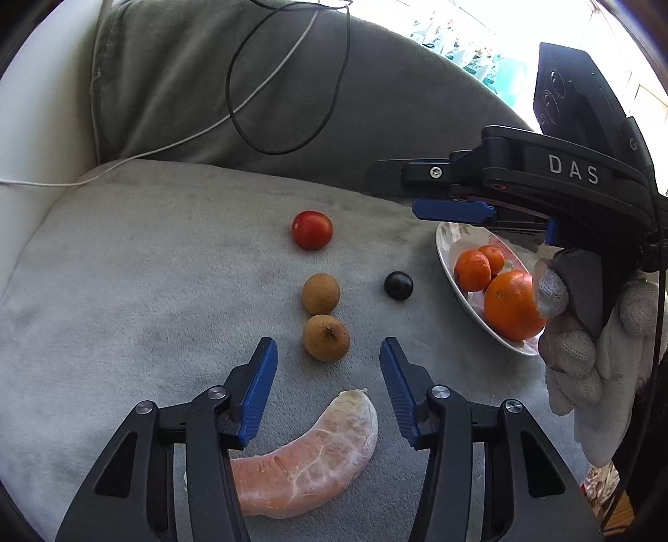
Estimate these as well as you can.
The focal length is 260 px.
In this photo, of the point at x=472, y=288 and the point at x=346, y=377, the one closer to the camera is the point at x=346, y=377.
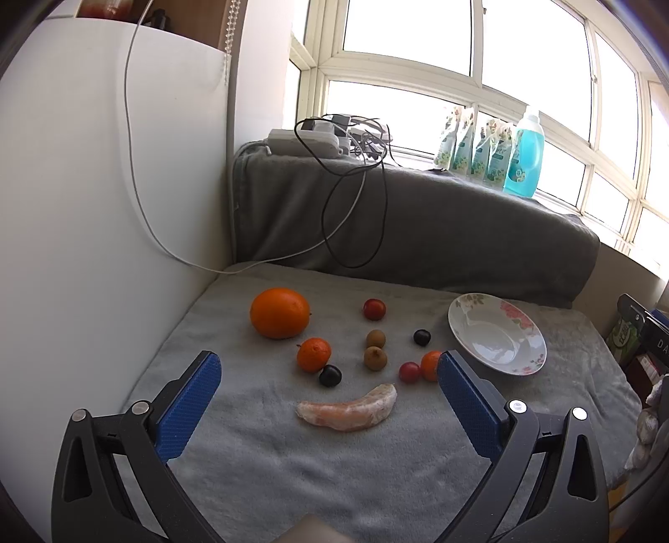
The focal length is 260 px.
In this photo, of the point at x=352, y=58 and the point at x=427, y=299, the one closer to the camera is the point at x=427, y=299.
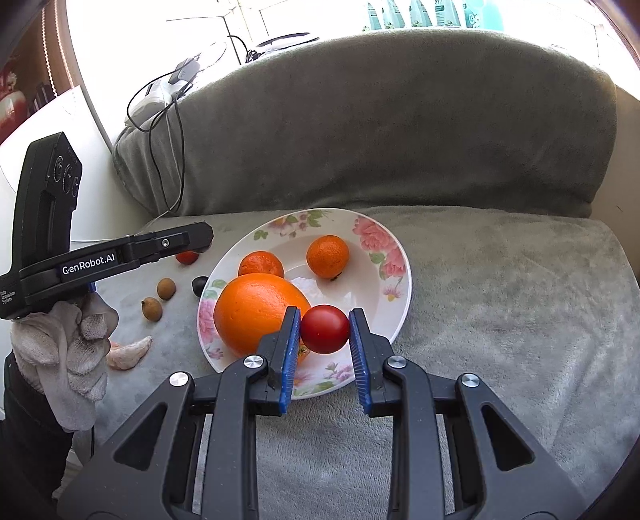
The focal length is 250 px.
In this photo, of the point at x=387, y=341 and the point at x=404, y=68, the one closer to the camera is the point at x=387, y=341.
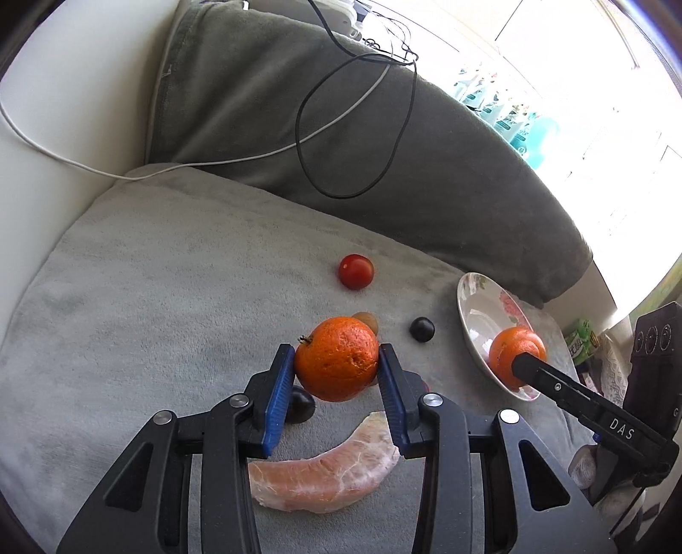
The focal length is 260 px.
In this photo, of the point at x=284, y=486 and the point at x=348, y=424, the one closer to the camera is the point at x=284, y=486.
